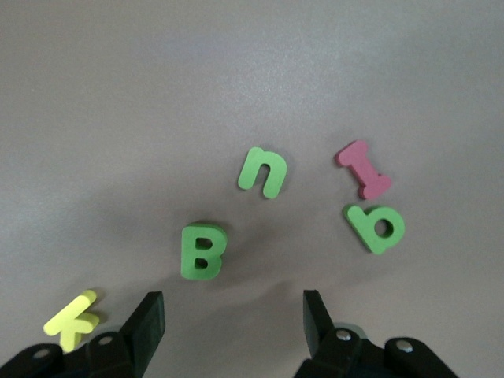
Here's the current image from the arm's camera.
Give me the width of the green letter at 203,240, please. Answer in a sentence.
To grasp the green letter at 203,240, the gripper must open about 2.2 cm.
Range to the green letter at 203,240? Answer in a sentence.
From where the picture was taken, the green letter at 203,240 is about 17.4 cm away.
